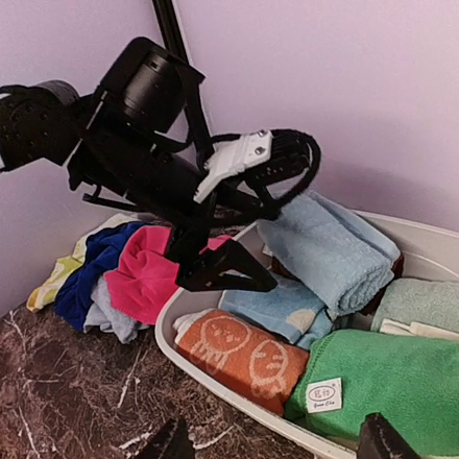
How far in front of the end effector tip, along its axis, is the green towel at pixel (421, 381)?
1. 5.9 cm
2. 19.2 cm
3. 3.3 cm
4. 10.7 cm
4
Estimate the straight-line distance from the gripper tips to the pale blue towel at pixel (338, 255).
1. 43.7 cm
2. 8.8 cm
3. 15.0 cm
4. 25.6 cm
4
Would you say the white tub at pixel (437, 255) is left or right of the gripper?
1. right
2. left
1
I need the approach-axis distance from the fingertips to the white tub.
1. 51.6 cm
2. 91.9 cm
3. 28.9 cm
3
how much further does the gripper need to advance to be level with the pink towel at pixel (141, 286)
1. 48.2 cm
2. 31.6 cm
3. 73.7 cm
2
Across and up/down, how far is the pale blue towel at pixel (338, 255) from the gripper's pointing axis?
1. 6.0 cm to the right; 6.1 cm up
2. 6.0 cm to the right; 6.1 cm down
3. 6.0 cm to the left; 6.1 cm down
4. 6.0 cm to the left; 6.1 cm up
2
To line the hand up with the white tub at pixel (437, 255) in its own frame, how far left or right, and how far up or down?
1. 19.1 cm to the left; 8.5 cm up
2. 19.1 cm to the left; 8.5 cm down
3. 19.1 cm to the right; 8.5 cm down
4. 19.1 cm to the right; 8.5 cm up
3
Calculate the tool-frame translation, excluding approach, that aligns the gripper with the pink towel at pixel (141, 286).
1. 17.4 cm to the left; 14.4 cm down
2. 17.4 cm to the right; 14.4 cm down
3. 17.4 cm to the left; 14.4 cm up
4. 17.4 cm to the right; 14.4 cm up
1
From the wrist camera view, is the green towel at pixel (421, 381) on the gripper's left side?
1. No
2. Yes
1
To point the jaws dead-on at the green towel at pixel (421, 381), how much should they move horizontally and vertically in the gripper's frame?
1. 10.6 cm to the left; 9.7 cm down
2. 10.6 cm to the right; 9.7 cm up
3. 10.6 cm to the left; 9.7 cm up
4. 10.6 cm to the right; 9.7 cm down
4
